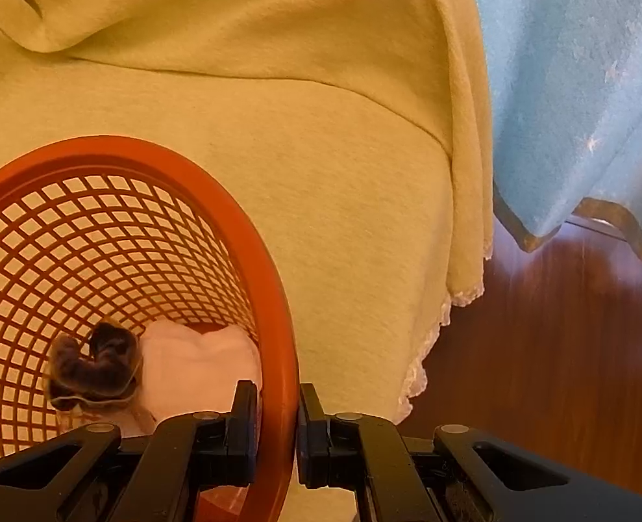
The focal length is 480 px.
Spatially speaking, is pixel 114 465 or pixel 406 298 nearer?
pixel 114 465

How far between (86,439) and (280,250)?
310 mm

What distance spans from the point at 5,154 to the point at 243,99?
0.916ft

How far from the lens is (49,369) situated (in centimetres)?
22.4

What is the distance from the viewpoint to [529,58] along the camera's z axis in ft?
1.79

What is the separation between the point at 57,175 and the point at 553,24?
550mm

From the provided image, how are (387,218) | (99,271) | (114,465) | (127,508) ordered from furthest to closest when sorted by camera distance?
(387,218) > (99,271) > (114,465) > (127,508)

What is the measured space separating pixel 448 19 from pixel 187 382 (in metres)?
0.34

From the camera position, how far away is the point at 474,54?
406 millimetres

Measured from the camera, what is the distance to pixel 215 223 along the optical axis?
0.466ft

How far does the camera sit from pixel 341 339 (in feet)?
1.17

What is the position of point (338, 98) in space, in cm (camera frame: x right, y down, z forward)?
(2.0, -16.3, 47.1)

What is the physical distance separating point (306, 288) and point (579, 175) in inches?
17.91

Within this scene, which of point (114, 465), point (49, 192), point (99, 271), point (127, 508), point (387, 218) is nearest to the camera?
point (127, 508)

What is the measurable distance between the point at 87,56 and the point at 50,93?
2.62 inches

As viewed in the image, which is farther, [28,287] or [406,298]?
[406,298]

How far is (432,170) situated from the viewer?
44.2cm

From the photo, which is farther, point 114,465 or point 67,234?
point 67,234

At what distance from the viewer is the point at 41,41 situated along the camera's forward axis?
0.50 meters

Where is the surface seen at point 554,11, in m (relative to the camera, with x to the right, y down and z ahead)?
(0.278, -0.290, 0.467)

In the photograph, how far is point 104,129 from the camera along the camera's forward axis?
46.3 centimetres

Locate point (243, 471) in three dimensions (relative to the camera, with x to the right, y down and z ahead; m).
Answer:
(-0.015, 0.043, 0.092)

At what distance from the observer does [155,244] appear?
0.21 metres
